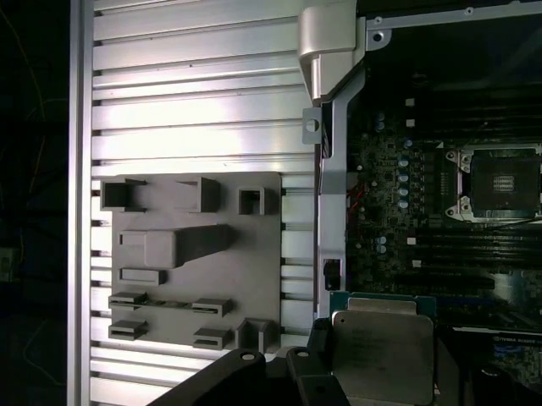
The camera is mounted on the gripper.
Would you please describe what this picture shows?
A robot's gripper holds a square metal-topped processor near a computer motherboard, beside a grey fixture plate resting on ridged metal.
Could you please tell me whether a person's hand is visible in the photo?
No, there isn't one.
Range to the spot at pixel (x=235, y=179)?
roughly 388 mm
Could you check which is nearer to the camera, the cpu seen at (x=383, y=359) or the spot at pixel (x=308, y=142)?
the cpu seen at (x=383, y=359)
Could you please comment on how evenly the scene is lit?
The lighting is uneven, with bright glare on the ridged metal surface and deep shadow at the left and over the circuit board.
